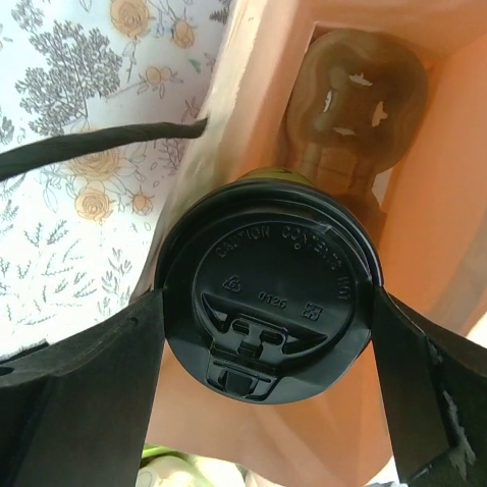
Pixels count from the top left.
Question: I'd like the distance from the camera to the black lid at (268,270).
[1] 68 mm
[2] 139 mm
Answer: [2] 139 mm

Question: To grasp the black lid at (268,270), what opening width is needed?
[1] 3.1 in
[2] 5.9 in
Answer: [1] 3.1 in

